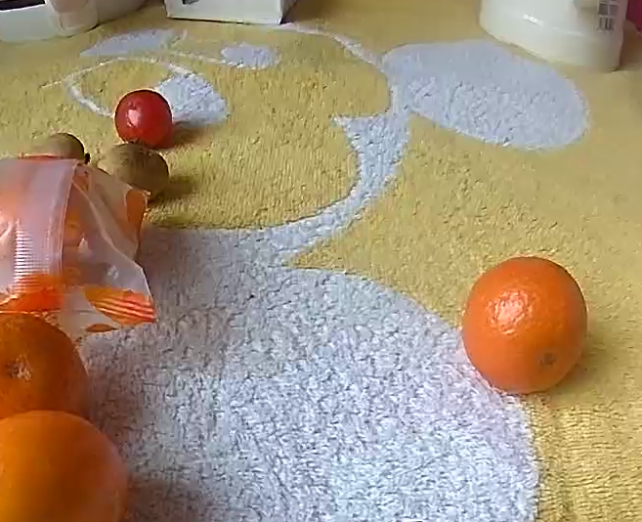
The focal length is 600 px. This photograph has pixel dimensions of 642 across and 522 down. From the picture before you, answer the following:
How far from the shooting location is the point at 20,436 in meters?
0.107

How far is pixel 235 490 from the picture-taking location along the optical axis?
14.5 centimetres

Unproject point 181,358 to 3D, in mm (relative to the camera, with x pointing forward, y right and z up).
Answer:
(177, -42, -30)

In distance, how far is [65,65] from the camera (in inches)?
13.77

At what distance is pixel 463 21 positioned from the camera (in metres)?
0.468

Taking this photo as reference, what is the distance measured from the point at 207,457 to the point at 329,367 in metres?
0.048

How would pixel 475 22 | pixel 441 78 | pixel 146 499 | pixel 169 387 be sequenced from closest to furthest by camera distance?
pixel 146 499 < pixel 169 387 < pixel 441 78 < pixel 475 22

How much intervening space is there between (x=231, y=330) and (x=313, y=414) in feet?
0.133

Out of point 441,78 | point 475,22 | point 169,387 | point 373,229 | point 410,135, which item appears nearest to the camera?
point 169,387

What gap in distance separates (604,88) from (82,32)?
388 millimetres

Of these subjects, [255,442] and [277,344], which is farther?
[277,344]

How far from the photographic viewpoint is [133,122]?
0.266 meters

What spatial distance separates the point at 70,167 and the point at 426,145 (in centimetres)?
17.7

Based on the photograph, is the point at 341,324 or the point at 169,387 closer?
the point at 169,387

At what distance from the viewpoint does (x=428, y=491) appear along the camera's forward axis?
150 millimetres

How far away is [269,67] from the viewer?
1.112 feet

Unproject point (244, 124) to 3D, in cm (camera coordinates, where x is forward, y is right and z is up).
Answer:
(29.6, -3.6, 6.9)

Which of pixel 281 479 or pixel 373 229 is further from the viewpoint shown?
pixel 373 229

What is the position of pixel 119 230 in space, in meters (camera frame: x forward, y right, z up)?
(0.182, -0.063, 0.011)

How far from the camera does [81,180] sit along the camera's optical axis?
0.176 metres

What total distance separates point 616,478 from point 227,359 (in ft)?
0.414

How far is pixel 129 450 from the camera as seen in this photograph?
15.0 cm

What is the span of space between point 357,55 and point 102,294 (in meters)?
0.277
